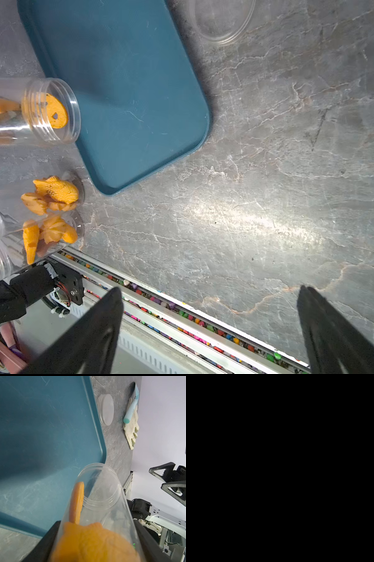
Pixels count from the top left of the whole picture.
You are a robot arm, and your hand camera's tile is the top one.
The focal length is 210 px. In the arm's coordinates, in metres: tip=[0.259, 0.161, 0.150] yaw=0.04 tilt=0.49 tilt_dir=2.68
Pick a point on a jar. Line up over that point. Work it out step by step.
Jar: at (6, 113)
Going straight down, the gripper lands at: (268, 203)
Error right in the image ≈ -0.225 m
Error up in the image ≈ 0.083 m
Image right, in the arm's axes = (cos(yaw), sin(yaw)) = (cos(0.04), sin(0.04)) = (0.999, 0.040)
Image up, in the arm's axes = (-sin(yaw), cos(yaw)) = (-0.040, 0.999)
Move = error right × image right + error up × image up = -0.225 × (0.999, 0.040) + 0.083 × (-0.040, 0.999) = (-0.228, 0.074) m
New position = tip + move = (0.259, 0.161) + (-0.228, 0.074) = (0.031, 0.235) m
Distance to move = √((-0.228)² + 0.074²) = 0.240 m
Lined up to begin with (within 0.02 m)? 0.240 ≥ 0.02, so no
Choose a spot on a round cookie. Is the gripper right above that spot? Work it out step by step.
Round cookie: at (56, 112)
Going straight down, the gripper lands at: (268, 203)
Error right in the image ≈ -0.195 m
Error up in the image ≈ 0.085 m
Image right, in the arm's axes = (cos(yaw), sin(yaw)) = (cos(0.04), sin(0.04)) = (0.999, 0.040)
Image up, in the arm's axes = (-sin(yaw), cos(yaw)) = (-0.040, 0.999)
Move = error right × image right + error up × image up = -0.195 × (0.999, 0.040) + 0.085 × (-0.040, 0.999) = (-0.198, 0.077) m
New position = tip + move = (0.259, 0.161) + (-0.198, 0.077) = (0.061, 0.238) m
Distance to move = √((-0.198)² + 0.077²) = 0.212 m
Lined up (within 0.02 m)? 0.212 ≥ 0.02, so no
